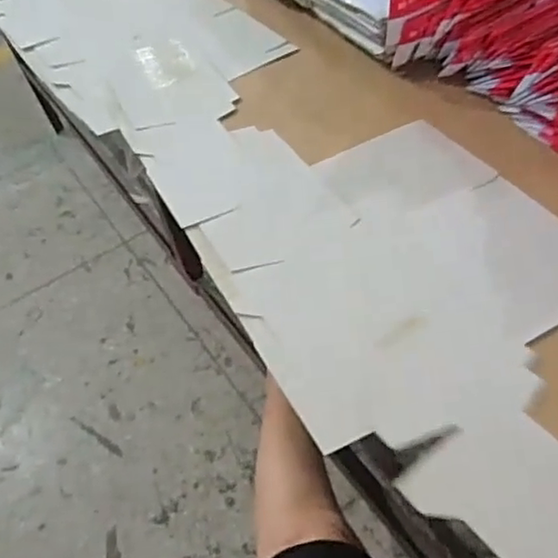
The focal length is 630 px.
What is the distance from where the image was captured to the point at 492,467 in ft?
1.756

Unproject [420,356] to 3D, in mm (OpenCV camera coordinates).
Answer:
(142, 77, 627)

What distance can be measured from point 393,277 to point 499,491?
25.3 cm

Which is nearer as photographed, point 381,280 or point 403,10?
point 381,280

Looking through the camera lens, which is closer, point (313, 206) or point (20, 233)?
point (313, 206)

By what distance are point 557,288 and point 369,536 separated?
71.2 cm

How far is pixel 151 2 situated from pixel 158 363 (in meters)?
0.792

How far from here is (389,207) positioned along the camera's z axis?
753 millimetres

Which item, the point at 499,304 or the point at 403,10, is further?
the point at 403,10

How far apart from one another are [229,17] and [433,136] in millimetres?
518

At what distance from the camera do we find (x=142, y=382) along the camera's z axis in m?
1.464

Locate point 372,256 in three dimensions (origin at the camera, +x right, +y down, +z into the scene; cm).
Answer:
(10.7, -2.6, 71.6)

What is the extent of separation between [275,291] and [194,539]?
727mm

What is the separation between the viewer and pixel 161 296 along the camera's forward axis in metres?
1.645

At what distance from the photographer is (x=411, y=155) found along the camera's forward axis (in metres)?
0.795

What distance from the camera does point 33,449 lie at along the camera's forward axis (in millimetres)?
1393

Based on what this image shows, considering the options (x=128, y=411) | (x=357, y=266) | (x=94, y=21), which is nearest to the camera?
(x=357, y=266)

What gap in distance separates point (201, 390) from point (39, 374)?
0.410m

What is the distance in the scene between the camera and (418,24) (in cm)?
86.5

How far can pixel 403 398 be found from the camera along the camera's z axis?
0.600 meters

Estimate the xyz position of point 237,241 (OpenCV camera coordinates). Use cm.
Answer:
(-4.9, -4.6, 75.4)

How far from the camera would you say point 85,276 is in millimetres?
1730

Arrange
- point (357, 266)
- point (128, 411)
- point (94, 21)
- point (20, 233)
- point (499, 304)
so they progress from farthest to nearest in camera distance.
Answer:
point (20, 233) → point (128, 411) → point (94, 21) → point (357, 266) → point (499, 304)
